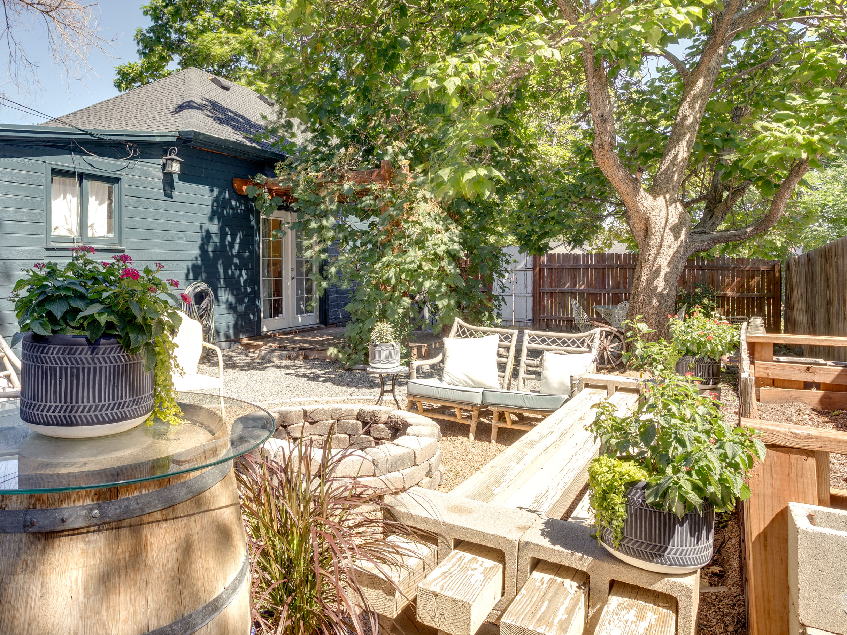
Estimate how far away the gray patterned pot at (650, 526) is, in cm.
144.0
